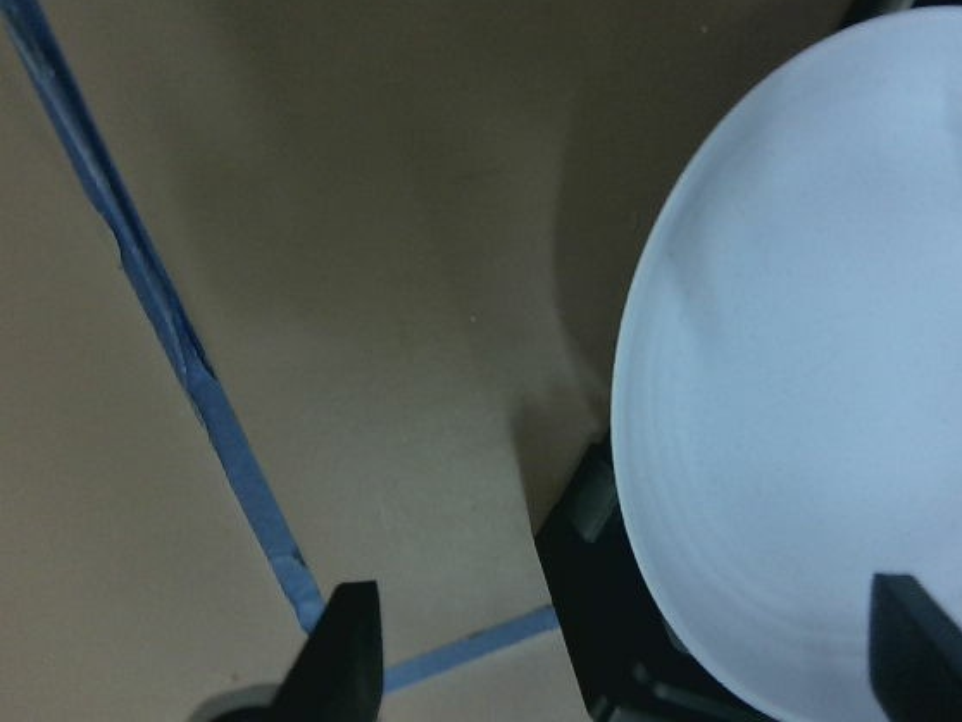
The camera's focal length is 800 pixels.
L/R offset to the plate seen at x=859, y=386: 0.08 m to the right
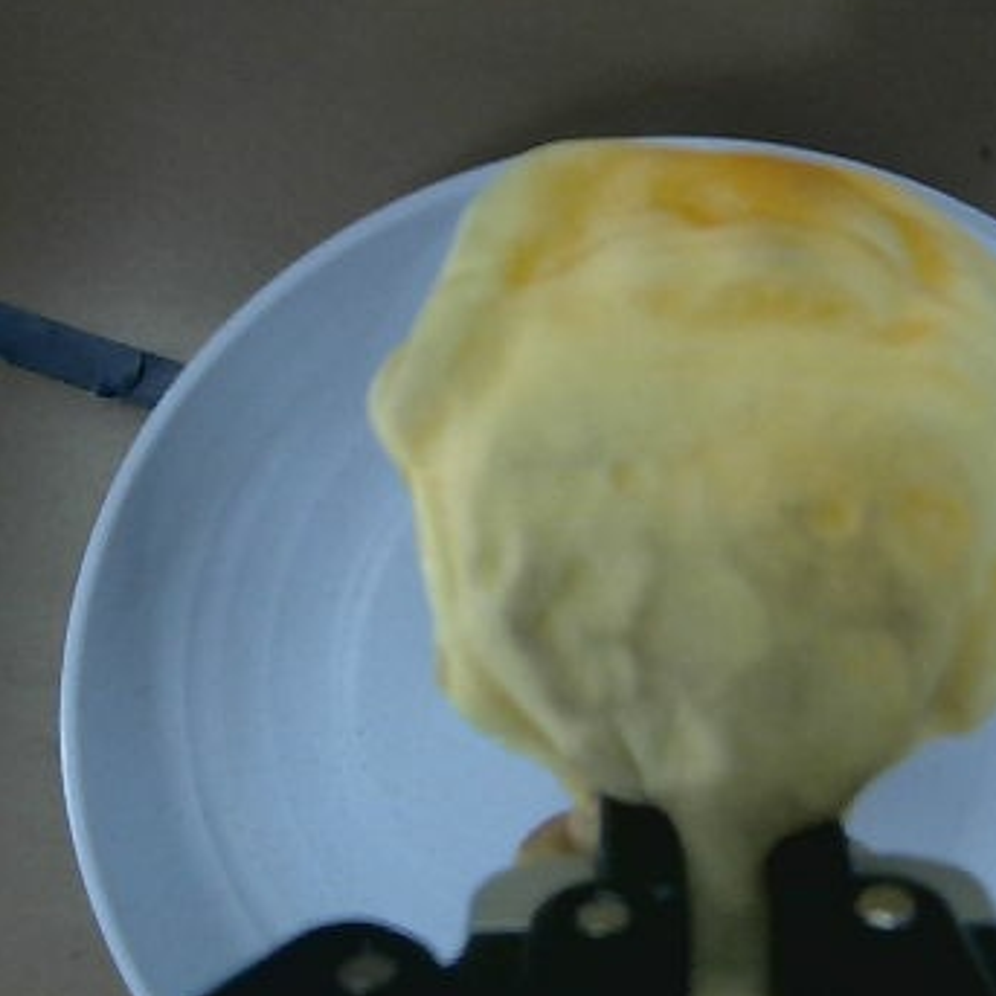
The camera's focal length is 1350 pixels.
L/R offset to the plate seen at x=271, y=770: 0.07 m to the left
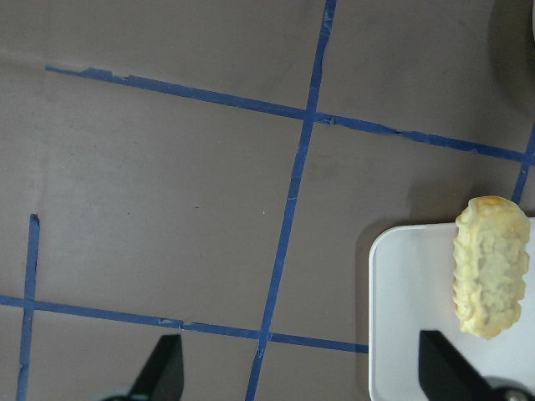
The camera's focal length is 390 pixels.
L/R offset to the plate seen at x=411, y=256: 0.14 m to the right
